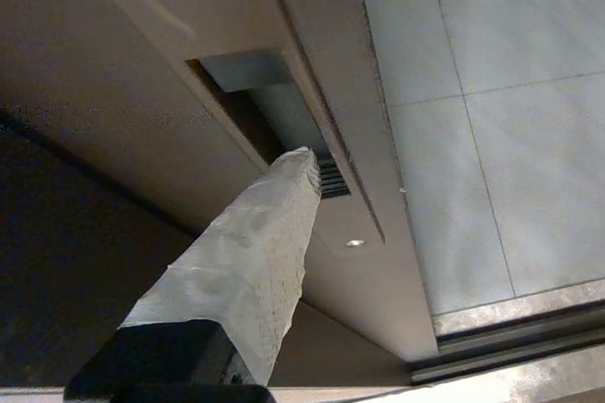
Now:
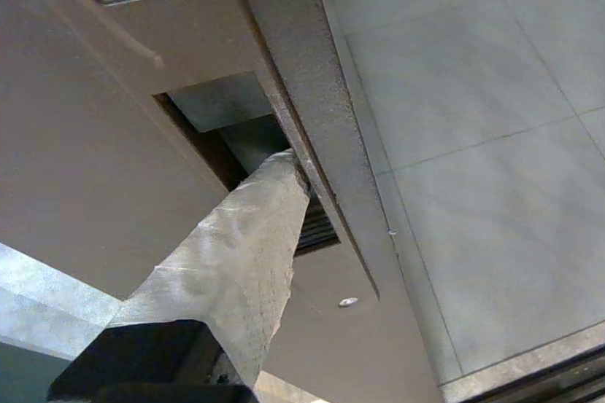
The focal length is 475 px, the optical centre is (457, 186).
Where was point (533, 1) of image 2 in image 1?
out of view
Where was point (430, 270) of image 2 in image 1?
[493, 197]
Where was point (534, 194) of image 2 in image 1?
[602, 137]
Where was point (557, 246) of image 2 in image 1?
out of view
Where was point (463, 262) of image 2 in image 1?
[525, 193]
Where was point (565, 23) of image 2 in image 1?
out of view
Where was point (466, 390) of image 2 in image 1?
[516, 312]
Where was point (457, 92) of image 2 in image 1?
[537, 25]
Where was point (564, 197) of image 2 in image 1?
out of view
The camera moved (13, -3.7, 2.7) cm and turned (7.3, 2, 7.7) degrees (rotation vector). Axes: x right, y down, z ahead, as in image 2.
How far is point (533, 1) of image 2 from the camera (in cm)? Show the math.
Match in image 1: out of view, so can't triangulate
Depth ≈ 162.6 cm
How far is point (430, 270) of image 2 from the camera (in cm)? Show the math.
Match in image 1: (493, 197)
Lens distortion: small
Without the rotation = (493, 197) rotated by (-7.3, -2, -7.7) degrees = (482, 254)
Shift in x = 482 - 430 = 52 px
Pixels from centre = 482 - 457 = 25 px
Depth = (focal length · move right - pixels from centre · move ahead) / shift = (475 · 13 - 25 · 2.7) / 52 = (6175 - 67.5) / 52 = 6107.5 / 52 = 117.5 cm
